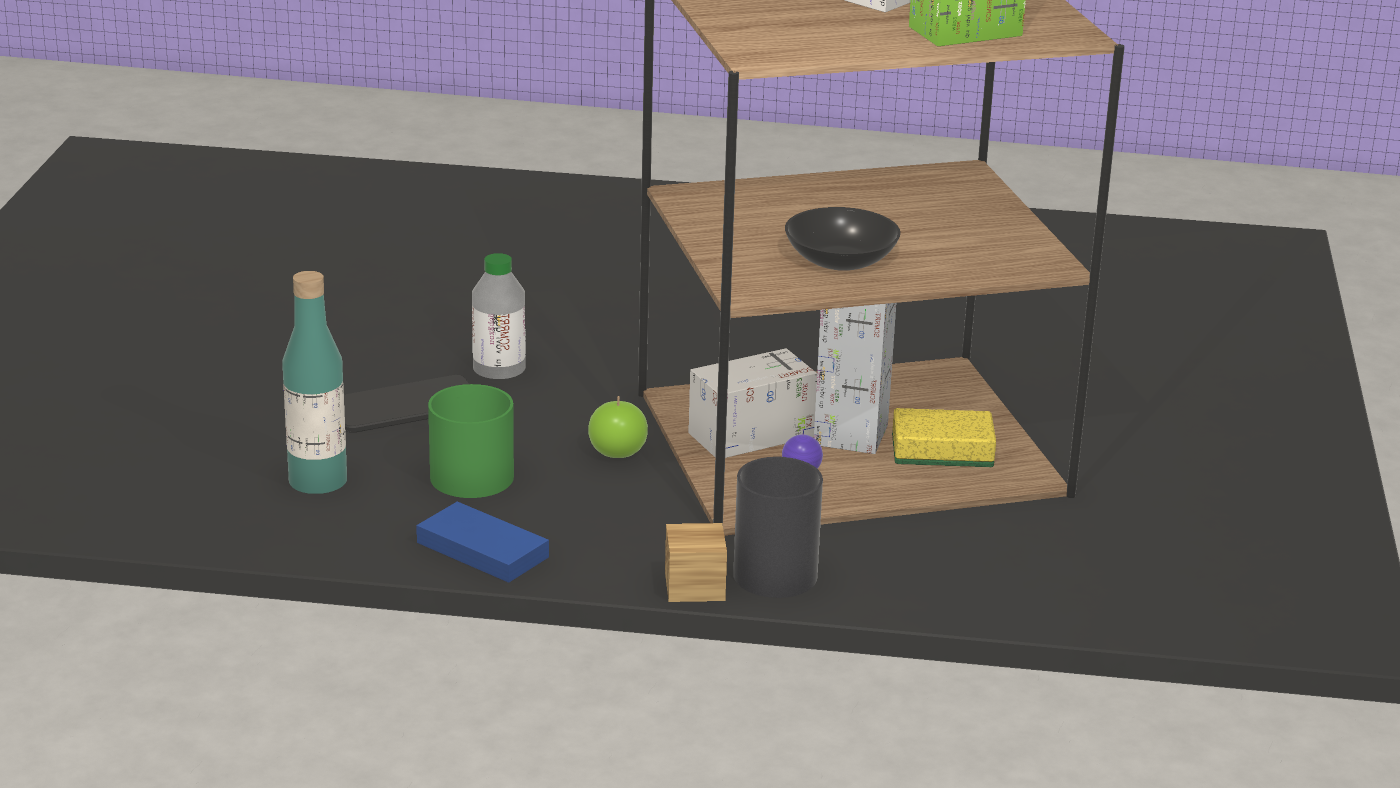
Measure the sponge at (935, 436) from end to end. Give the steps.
Actual size ≈ 10.8 cm
Edges: (892, 435), (995, 439)
Apparent size = sqrt((995 - 892)^2 + (439 - 435)^2) = 103 px
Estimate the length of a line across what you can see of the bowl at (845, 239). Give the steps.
Actual size ≈ 11.0 cm
Edges: (788, 239), (898, 239)
Apparent size = 898 - 788 = 110 px
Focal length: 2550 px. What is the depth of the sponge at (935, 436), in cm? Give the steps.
Depth = focal length * actual size / apparent size = 2550 * 10.8 / 103 = 267.4 cm
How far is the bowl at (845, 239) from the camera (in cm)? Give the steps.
Depth = focal length * actual size / apparent size = 2550 * 11.0 / 110 = 255.0 cm
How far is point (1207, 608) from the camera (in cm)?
246.9
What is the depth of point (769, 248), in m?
2.582
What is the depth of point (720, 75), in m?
5.915
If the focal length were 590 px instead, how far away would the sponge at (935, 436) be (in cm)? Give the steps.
Depth = focal length * actual size / apparent size = 590 * 10.8 / 103 = 61.9 cm
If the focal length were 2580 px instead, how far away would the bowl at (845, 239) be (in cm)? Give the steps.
Depth = focal length * actual size / apparent size = 2580 * 11.0 / 110 = 258.0 cm
